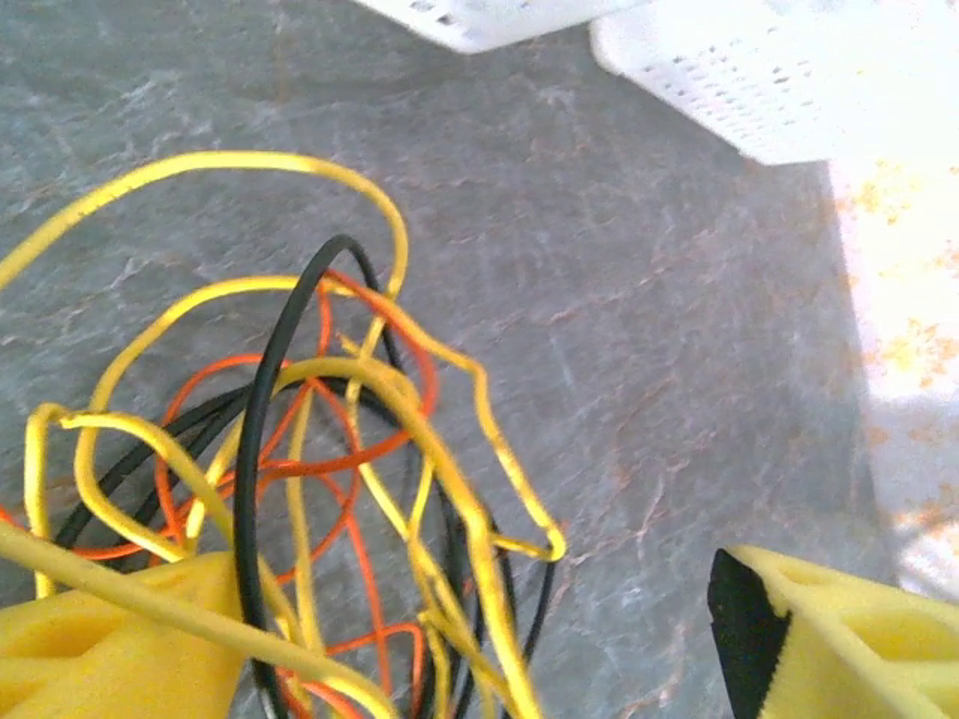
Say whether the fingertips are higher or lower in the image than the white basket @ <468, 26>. lower
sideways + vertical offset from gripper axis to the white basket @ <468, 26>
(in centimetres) left: 0.5cm, up: 8.7cm
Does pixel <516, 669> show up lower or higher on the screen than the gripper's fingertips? lower
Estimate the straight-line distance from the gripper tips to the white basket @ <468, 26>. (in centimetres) 16.7cm
